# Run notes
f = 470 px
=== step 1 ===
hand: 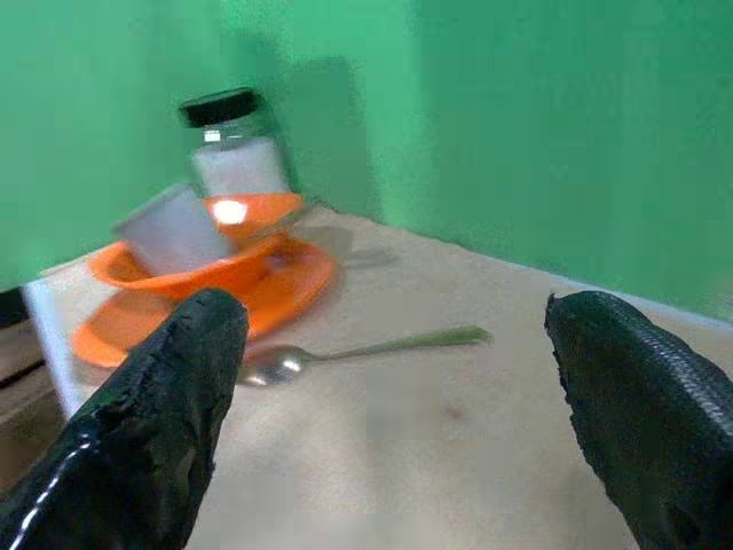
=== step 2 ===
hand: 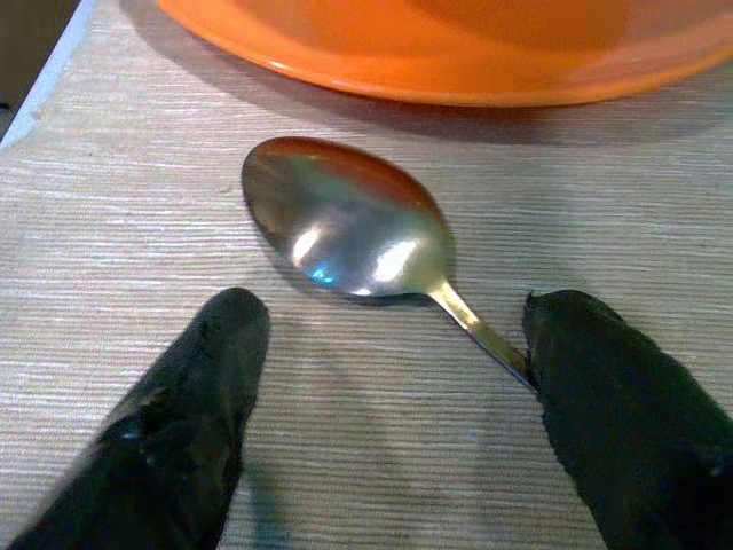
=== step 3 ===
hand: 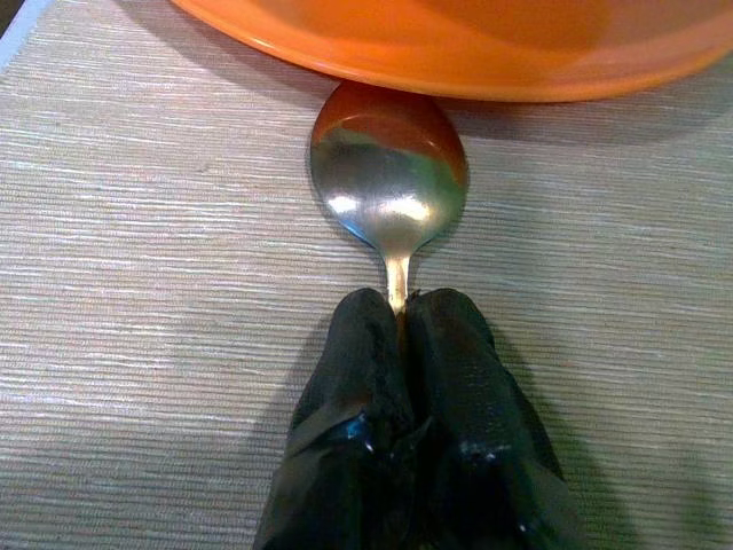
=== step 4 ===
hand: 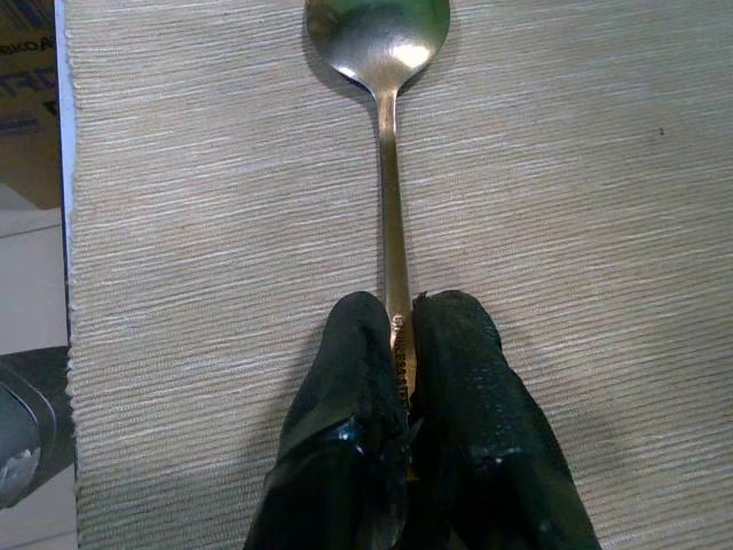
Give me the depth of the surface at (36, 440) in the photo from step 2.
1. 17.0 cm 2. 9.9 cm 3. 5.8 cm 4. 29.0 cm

2

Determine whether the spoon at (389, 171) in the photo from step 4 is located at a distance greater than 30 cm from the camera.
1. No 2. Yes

1

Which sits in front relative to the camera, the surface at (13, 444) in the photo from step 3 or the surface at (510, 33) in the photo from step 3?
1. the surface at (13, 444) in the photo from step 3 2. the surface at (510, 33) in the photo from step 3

1

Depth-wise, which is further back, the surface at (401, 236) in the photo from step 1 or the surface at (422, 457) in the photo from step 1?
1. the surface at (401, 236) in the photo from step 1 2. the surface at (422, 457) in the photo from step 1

1

